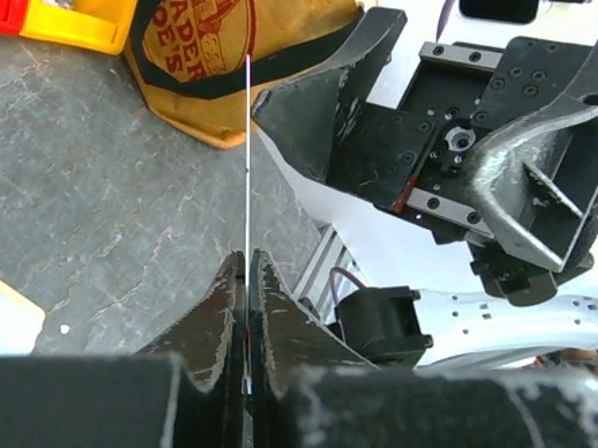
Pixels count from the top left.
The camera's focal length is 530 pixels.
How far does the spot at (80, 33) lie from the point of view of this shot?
It's roughly 0.454 m from the lens.
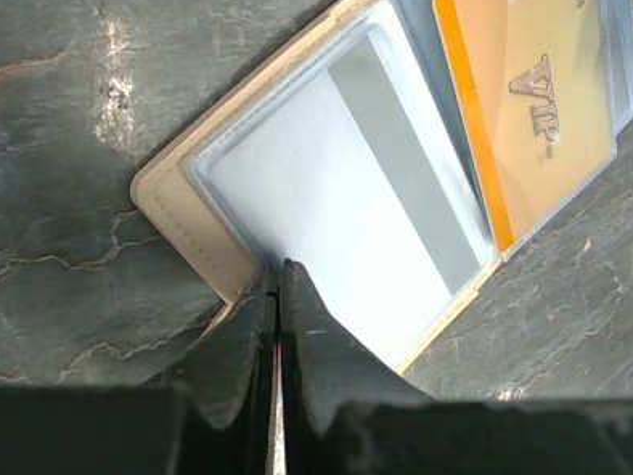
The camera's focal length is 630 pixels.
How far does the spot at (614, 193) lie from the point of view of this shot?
It's roughly 0.235 m from the lens.
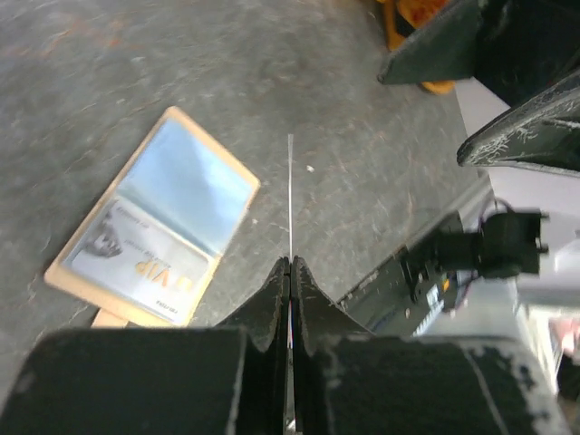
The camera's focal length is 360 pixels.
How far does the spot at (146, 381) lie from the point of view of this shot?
It's roughly 0.031 m from the lens.
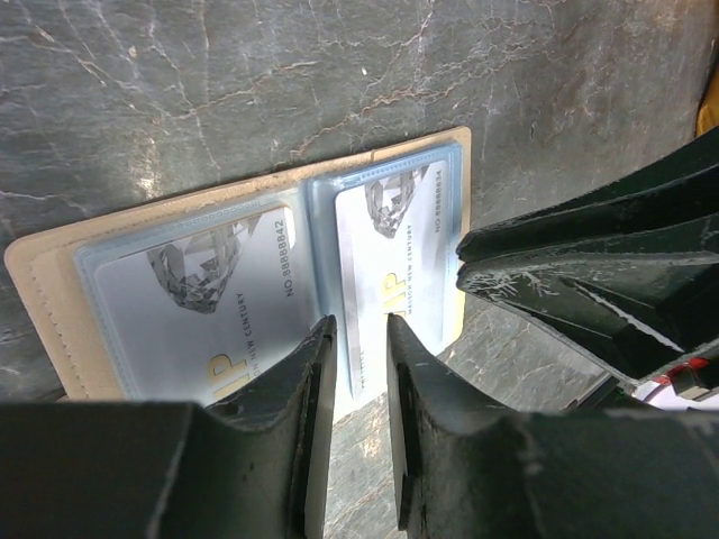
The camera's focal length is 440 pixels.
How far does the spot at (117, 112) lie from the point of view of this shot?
It's roughly 0.098 m from the lens.
